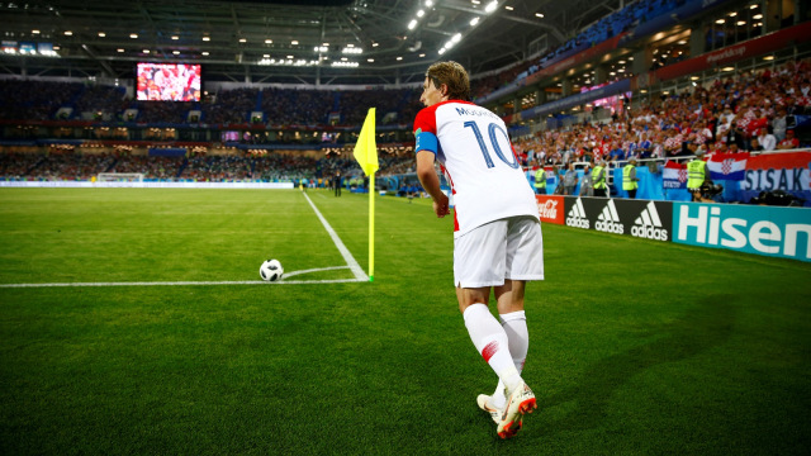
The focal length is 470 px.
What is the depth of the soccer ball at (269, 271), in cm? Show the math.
Edges: (258, 270), (283, 270)
Real size ≈ 33.2 cm
Apparent size = 283 - 258 = 25 px
Distance from the camera = focal length × real size / apparent size = 470 × 33.2 / 25 = 624.2 cm
